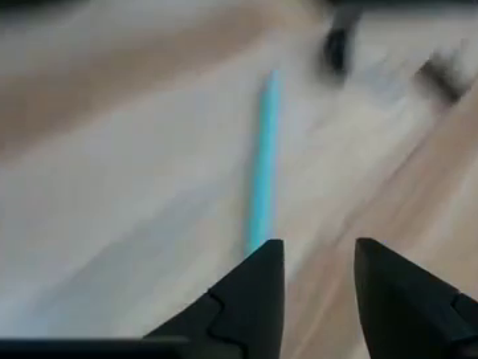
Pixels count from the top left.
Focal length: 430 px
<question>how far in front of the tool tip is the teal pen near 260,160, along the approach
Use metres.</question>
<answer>roughly 0.081 metres</answer>
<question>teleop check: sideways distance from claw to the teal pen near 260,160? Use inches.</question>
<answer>left 0.8 inches</answer>
